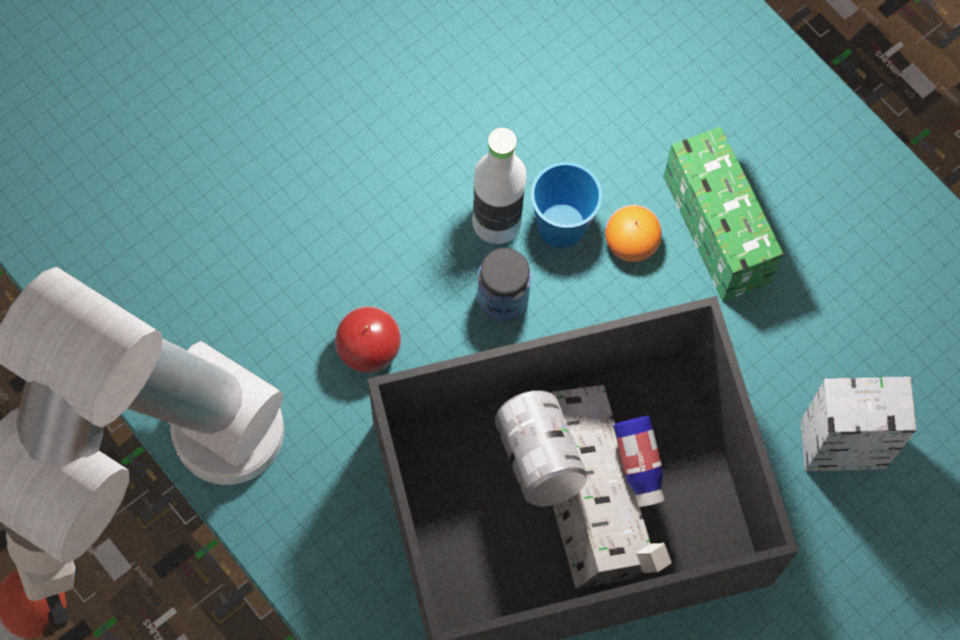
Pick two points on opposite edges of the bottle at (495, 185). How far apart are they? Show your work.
True size ~ 5.8 cm
Edges: (474, 184), (524, 187)
Apparent size = sqrt((524 - 474)**2 + (187 - 184)**2) = 50 px
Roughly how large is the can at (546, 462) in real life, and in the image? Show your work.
True size ~ 12.6 cm
Edges: (520, 395), (562, 501)
Apparent size = sqrt((562 - 520)**2 + (501 - 395)**2) = 114 px
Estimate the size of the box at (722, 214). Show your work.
True size ~ 19.6 cm
Edges: (687, 139), (757, 287)
Apparent size = sqrt((757 - 687)**2 + (287 - 139)**2) = 164 px
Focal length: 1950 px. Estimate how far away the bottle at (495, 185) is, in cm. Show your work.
Depth = focal length * true size / apparent size = 1950 * 5.8 / 50 = 226.2 cm
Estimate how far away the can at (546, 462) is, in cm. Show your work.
Depth = focal length * true size / apparent size = 1950 * 12.6 / 114 = 215.5 cm
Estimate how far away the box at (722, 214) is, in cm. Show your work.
Depth = focal length * true size / apparent size = 1950 * 19.6 / 164 = 233.0 cm
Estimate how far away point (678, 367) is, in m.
2.319
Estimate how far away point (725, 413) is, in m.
2.226
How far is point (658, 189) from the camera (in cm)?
240.1
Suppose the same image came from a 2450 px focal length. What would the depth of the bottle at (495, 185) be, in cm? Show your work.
Depth = focal length * true size / apparent size = 2450 * 5.8 / 50 = 284.2 cm
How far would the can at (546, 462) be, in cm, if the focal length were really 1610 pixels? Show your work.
Depth = focal length * true size / apparent size = 1610 * 12.6 / 114 = 177.9 cm
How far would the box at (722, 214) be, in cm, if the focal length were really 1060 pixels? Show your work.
Depth = focal length * true size / apparent size = 1060 * 19.6 / 164 = 126.7 cm
